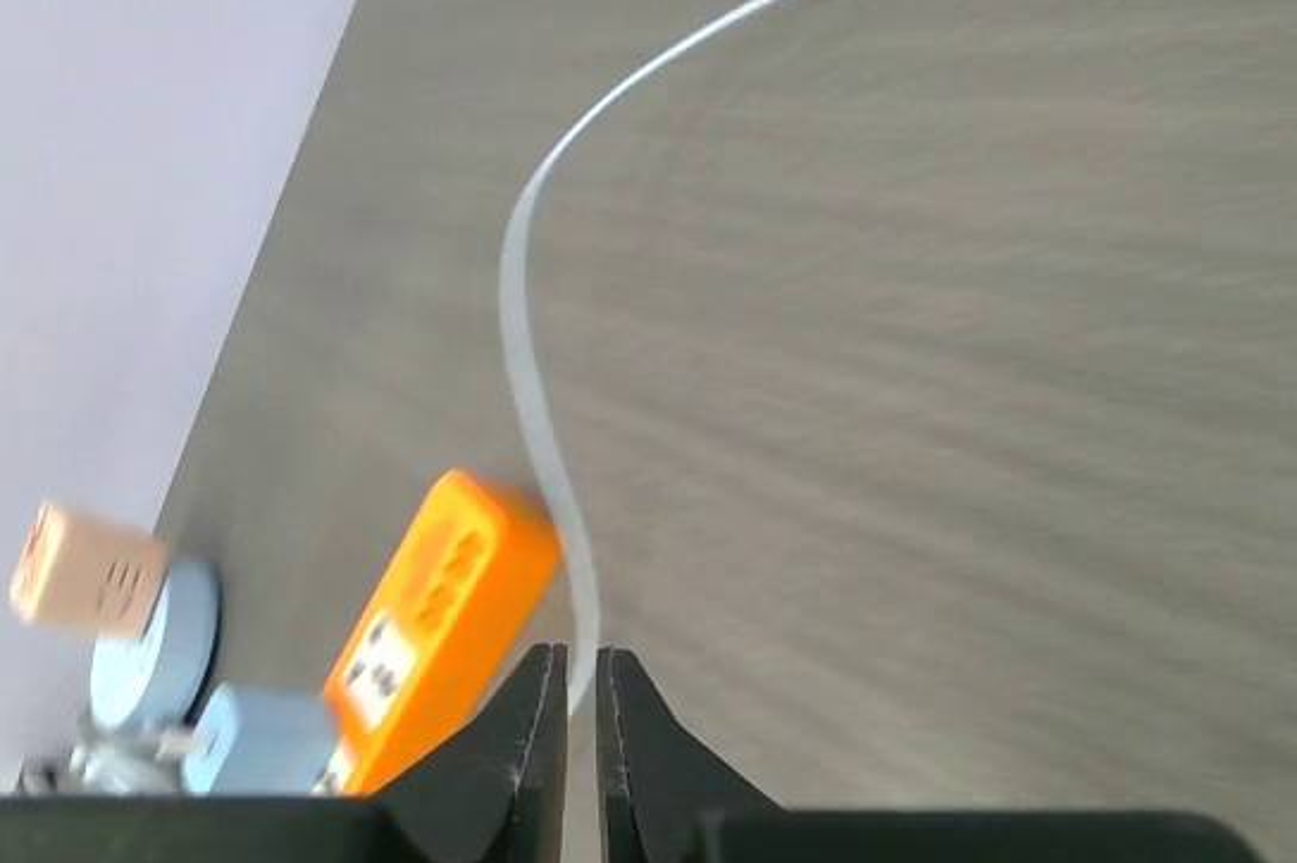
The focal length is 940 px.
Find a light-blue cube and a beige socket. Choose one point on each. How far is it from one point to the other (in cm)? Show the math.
Light-blue cube: at (265, 742), depth: about 34.2 cm
Beige socket: at (91, 575), depth: about 47.5 cm
Gap in the image plane: about 14.9 cm
Depth gap = 47.5 - 34.2 = 13.3 cm
Distance = sqrt(gap in the image plane^2 + depth gap^2) = sqrt(14.9^2 + 13.3^2) = 20.0 cm
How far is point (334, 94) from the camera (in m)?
0.56
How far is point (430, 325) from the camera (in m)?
0.43
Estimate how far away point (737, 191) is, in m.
0.32
